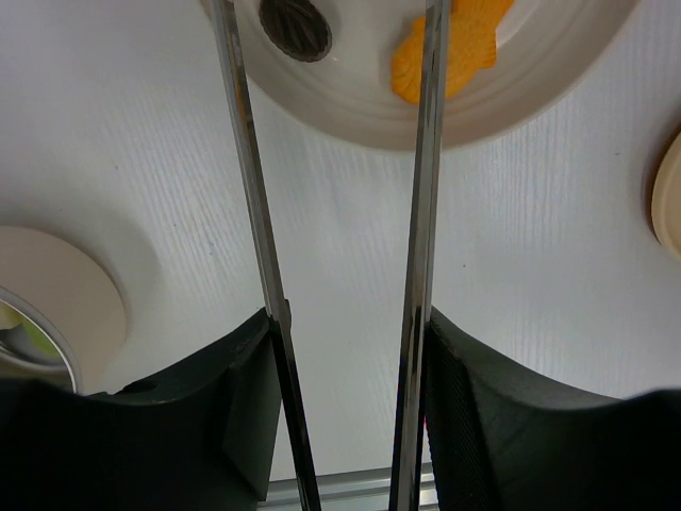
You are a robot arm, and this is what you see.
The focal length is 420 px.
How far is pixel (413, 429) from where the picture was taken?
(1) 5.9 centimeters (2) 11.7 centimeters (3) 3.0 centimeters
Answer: 2
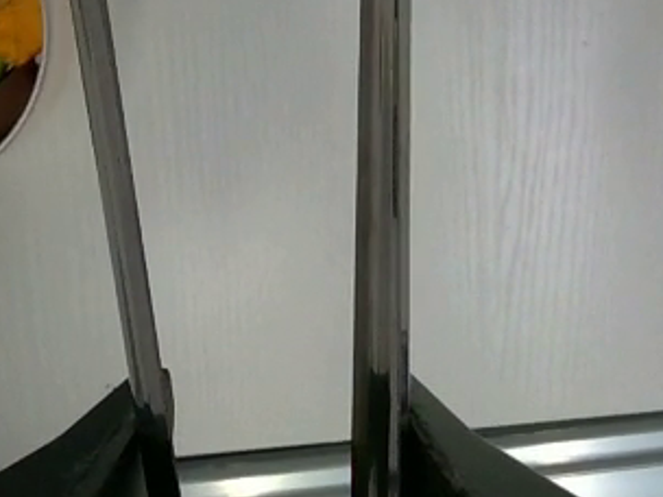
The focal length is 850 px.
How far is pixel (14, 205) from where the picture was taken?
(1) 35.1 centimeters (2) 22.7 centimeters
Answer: 1
